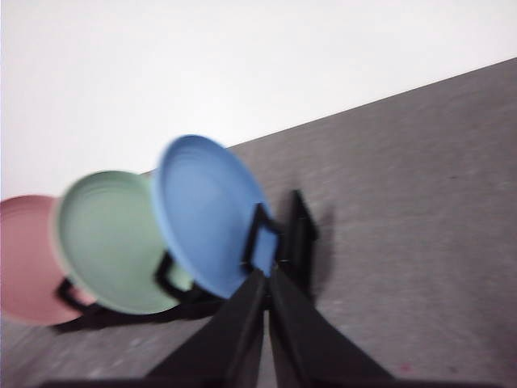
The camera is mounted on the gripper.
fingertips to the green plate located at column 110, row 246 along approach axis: 29.5 cm.
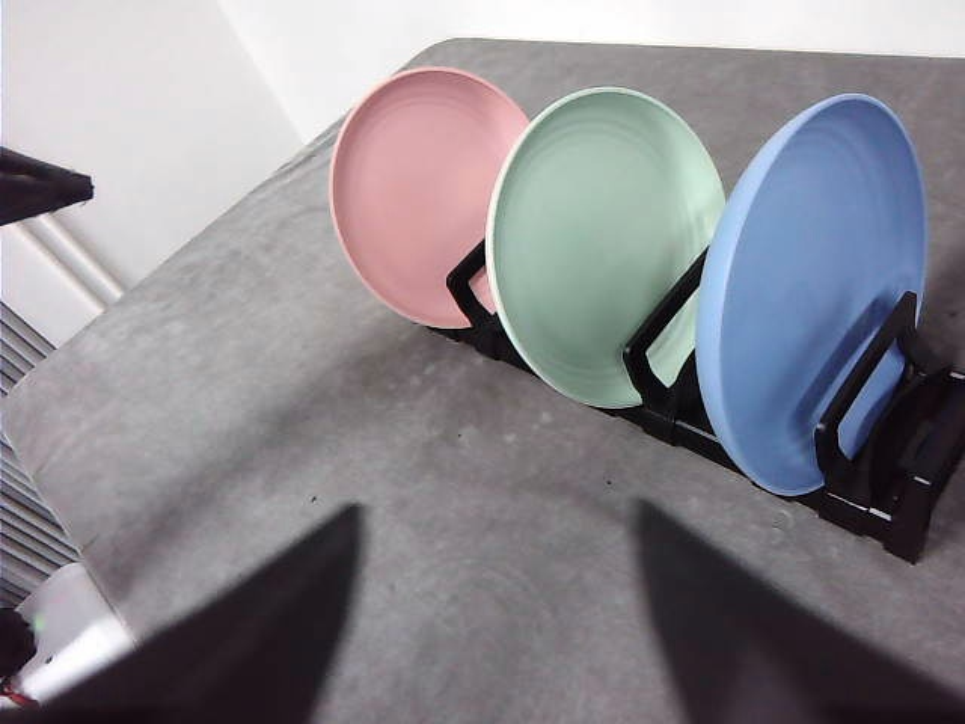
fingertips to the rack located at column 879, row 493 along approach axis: 20.5 cm.
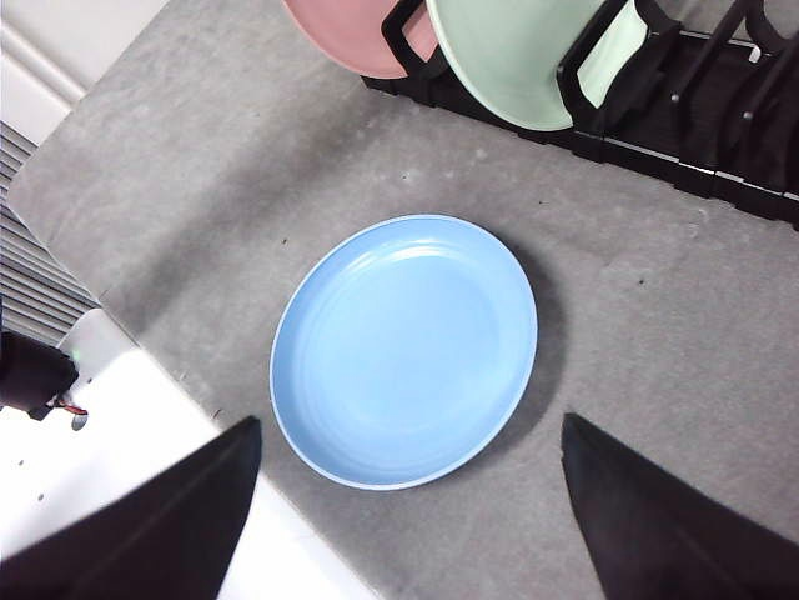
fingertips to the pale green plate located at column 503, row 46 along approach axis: 31.2 cm.
